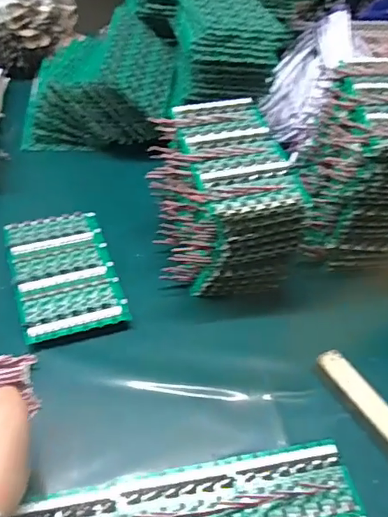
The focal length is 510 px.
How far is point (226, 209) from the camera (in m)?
0.537
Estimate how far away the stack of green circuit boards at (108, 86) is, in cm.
79.8
